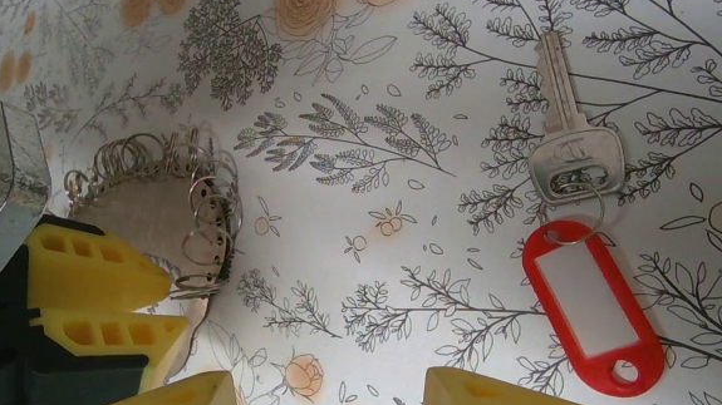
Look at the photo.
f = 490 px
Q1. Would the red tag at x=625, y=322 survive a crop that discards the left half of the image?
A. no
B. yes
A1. B. yes

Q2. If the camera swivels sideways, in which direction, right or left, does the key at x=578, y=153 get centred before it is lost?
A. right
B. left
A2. A. right

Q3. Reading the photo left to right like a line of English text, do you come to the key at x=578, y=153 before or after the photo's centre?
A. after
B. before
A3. A. after

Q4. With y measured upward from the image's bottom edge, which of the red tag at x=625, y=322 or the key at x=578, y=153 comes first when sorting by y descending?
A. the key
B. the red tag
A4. A. the key

